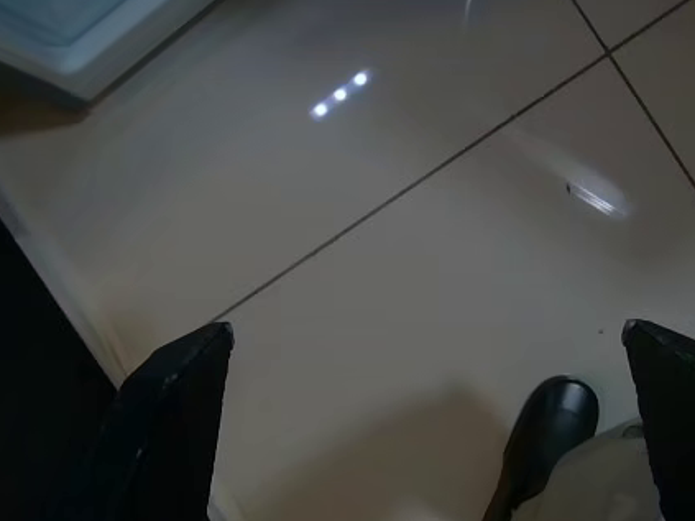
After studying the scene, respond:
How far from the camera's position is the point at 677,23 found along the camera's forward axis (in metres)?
0.628

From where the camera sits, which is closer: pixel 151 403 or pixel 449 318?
pixel 151 403

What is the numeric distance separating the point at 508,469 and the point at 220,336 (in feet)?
1.908

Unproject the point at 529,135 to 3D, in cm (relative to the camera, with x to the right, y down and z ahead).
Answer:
(17.8, -12.2, 64.7)

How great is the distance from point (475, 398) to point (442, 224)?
0.571ft

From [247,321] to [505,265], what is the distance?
0.859 ft

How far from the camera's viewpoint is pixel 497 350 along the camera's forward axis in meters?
0.647

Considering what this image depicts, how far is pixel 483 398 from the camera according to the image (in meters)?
0.647

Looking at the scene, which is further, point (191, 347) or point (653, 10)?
point (653, 10)

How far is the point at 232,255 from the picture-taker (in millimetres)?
680

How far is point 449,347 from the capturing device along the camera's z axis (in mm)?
653

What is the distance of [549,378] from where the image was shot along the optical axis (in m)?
0.635

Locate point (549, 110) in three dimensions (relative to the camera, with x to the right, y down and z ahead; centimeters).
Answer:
(19.7, -14.5, 64.4)

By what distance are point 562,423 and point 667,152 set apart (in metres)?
0.279

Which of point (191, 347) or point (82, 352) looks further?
point (82, 352)

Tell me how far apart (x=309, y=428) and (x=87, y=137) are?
1.206 ft

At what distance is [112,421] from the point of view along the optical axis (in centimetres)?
7.9

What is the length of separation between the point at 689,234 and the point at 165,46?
546 millimetres

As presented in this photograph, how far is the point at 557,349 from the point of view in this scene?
0.639m

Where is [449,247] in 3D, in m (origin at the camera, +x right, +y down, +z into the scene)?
(0.100, -0.013, 0.656)

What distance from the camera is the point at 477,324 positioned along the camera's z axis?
0.650 meters
